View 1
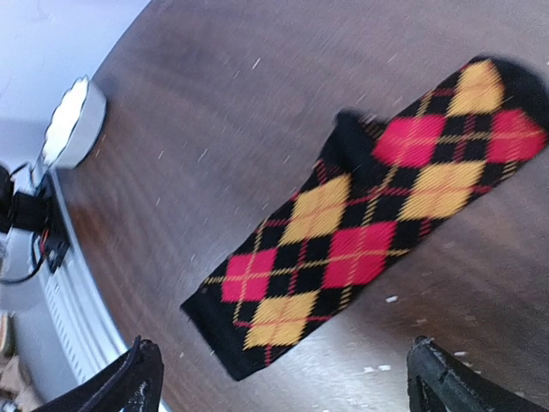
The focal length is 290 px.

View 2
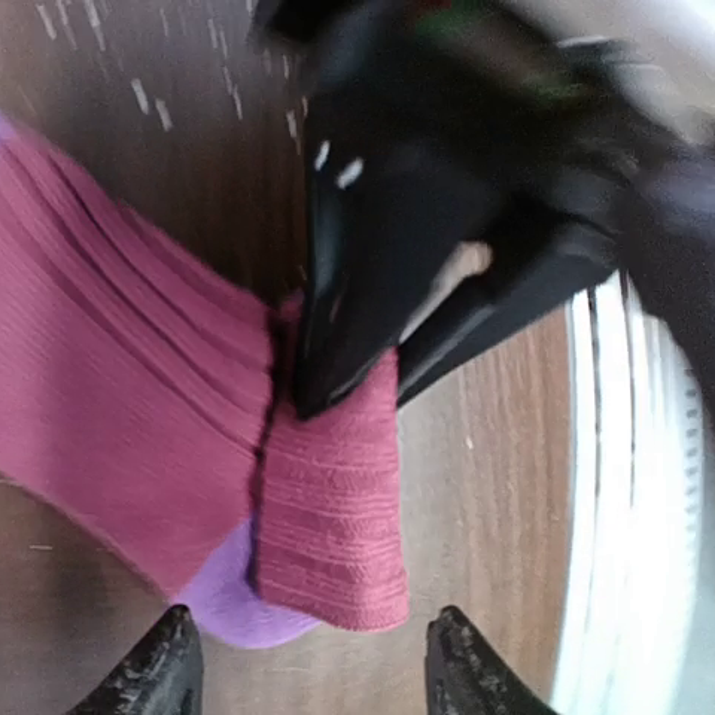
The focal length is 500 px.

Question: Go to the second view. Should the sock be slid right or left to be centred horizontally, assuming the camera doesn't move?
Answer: Right.

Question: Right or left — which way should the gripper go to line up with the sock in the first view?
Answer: Right.

